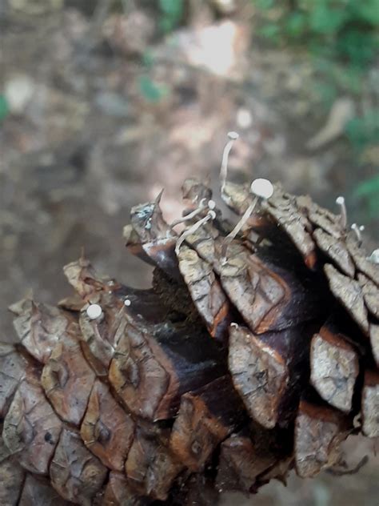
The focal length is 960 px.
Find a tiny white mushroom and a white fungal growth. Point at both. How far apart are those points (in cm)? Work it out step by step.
Tiny white mushroom: at (259, 194), depth ≈ 19.5 cm
White fungal growth: at (226, 158), depth ≈ 20.5 cm
Difference across the image ≈ 1.0 cm
Depth difference = 20.5 - 19.5 = 1.0 cm
Straight-line distance = sqrt(difference across the image^2 + depth difference^2) = sqrt(1.0^2 + 1.0^2) = 1.4 cm
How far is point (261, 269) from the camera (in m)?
0.197
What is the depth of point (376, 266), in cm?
20.2
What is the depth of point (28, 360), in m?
0.212
